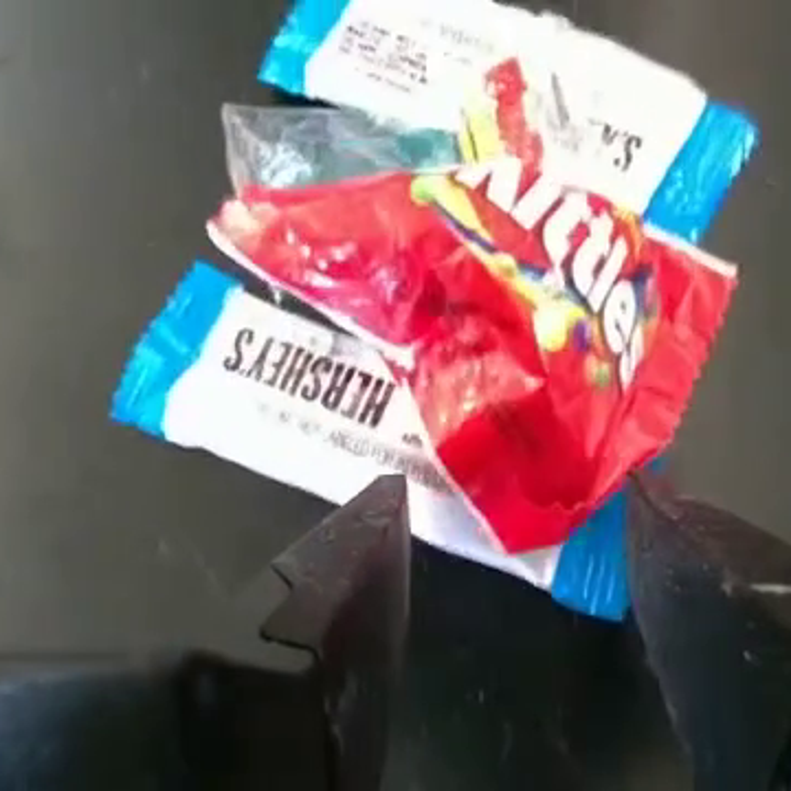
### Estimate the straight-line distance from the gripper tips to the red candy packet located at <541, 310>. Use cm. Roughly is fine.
3

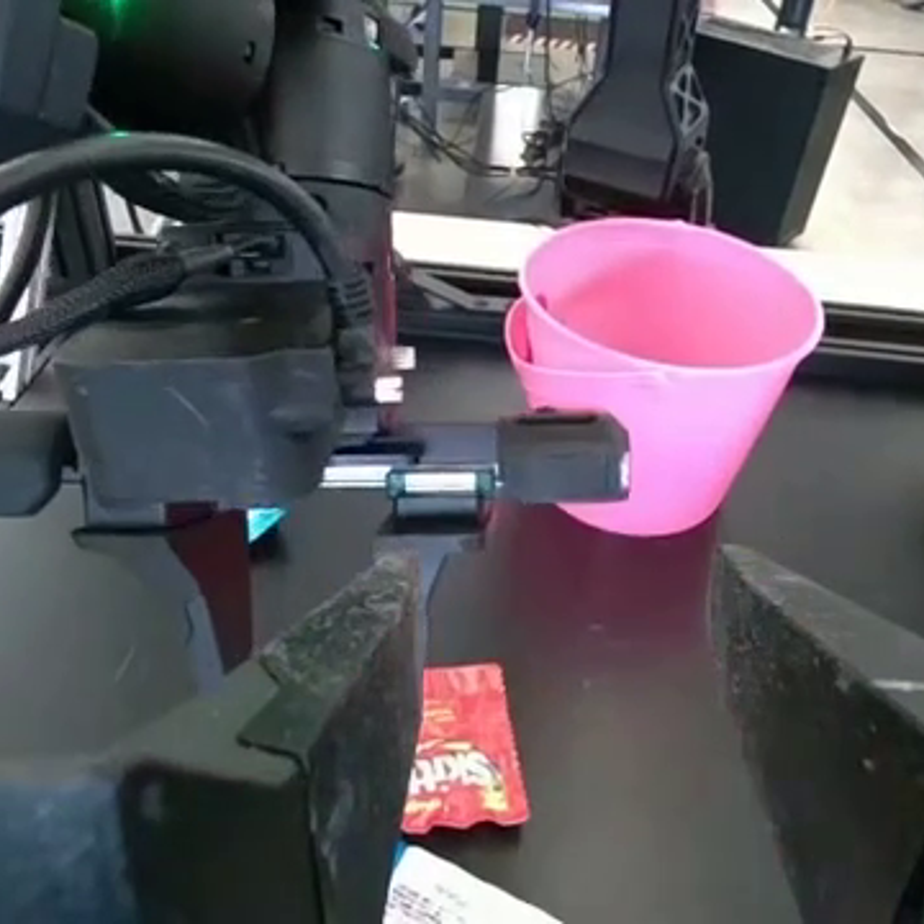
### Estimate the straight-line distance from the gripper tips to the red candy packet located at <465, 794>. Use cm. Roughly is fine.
23

